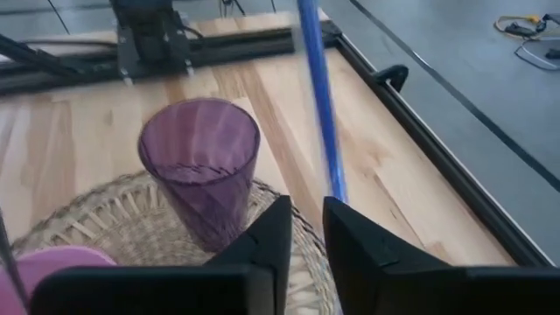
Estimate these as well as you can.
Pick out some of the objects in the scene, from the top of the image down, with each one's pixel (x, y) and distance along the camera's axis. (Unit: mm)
1. yellow and black cable: [507, 25], 2599 mm
2. black clamp: [396, 75], 515 mm
3. purple plastic cup: [201, 153], 267 mm
4. woven round placemat: [129, 219], 331 mm
5. pink bowl: [33, 267], 234 mm

